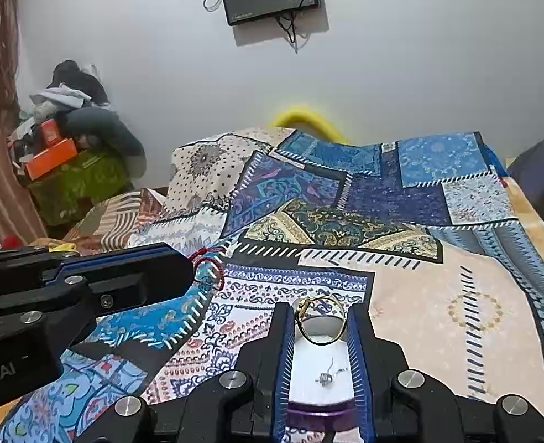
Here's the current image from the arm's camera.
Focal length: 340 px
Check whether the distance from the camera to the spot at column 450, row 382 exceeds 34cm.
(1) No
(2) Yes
(1) No
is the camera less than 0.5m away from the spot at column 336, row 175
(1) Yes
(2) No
(2) No
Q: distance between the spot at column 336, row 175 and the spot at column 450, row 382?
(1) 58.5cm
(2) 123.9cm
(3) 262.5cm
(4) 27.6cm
(1) 58.5cm
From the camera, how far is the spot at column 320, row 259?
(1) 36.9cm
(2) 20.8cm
(1) 36.9cm
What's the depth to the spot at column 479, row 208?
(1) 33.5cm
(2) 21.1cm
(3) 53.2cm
(3) 53.2cm
